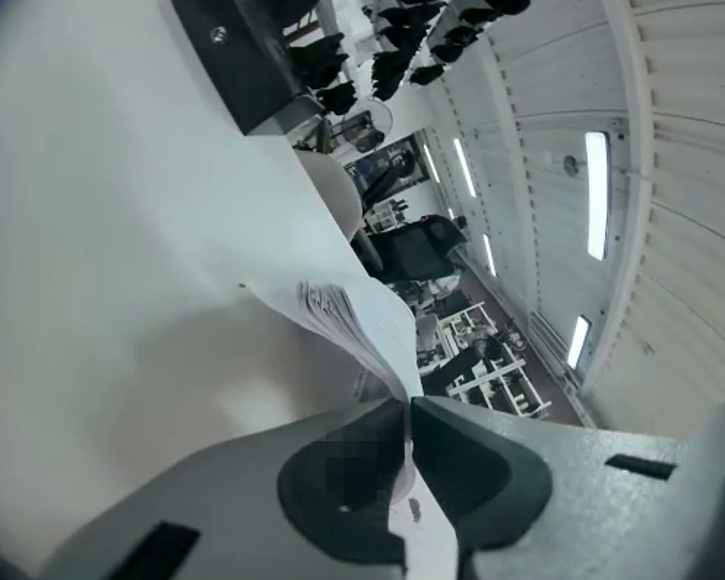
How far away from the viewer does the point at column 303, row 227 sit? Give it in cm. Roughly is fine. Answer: 27 cm.
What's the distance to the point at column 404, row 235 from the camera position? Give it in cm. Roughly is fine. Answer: 118 cm.
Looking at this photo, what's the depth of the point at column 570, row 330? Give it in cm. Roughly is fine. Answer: 266 cm.
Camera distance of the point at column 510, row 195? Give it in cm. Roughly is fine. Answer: 295 cm.
